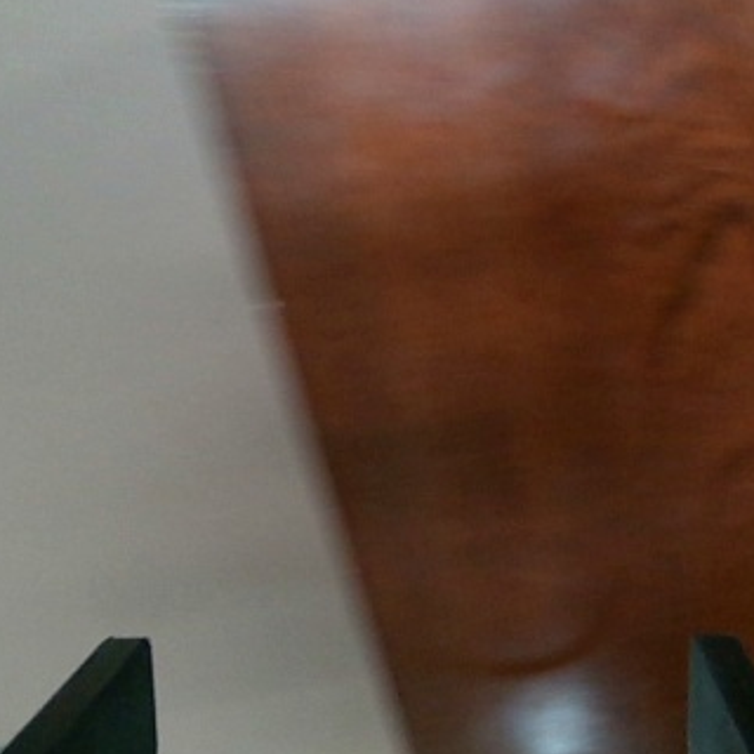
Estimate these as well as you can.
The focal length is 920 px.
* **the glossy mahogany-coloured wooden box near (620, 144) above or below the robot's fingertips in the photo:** Above.
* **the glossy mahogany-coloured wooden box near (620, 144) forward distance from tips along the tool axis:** 14 centimeters.
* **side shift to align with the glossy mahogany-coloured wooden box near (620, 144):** Right by 5 centimeters.
